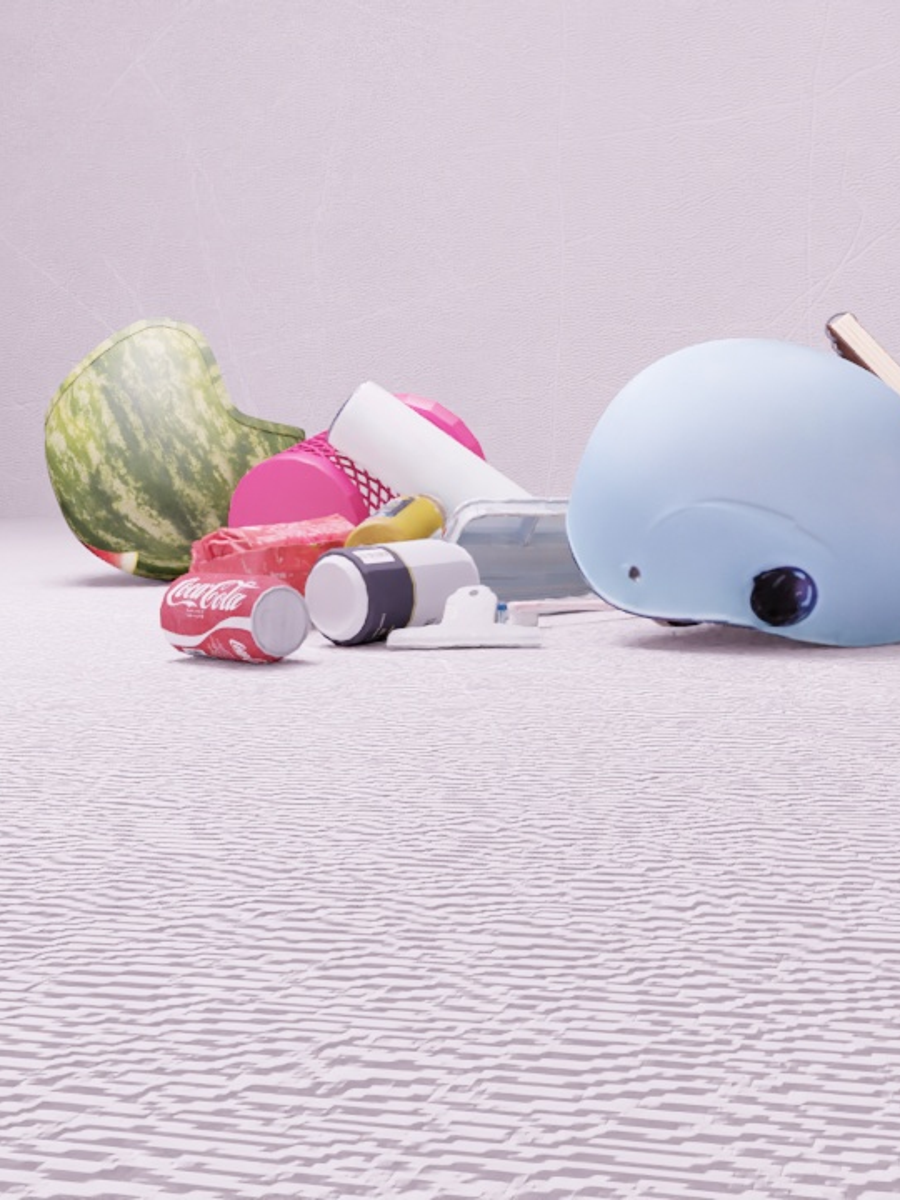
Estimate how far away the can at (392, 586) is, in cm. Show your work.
Edge pixels: (304, 598), (480, 579)
Actual span: about 12.0 cm
Span in pixels = sqrt((480 - 304)^2 + (598 - 579)^2) = 177 px
Focal length: about 1530 px
Distance = focal length * actual span / span in pixels = 1530 * 12.0 / 177 = 103.7 cm
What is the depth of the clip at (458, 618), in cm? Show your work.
Edge pixels: (386, 640), (541, 638)
Actual span: about 10.0 cm
Span in pixels = sqrt((541 - 386)^2 + (640 - 638)^2) = 155 px
Distance = focal length * actual span / span in pixels = 1530 * 10.0 / 155 = 98.7 cm
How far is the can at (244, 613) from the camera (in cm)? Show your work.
Edge pixels: (159, 615), (311, 626)
Actual span: about 9.5 cm
Span in pixels = sqrt((311 - 159)^2 + (626 - 615)^2) = 152 px
Distance = focal length * actual span / span in pixels = 1530 * 9.5 / 152 = 95.6 cm
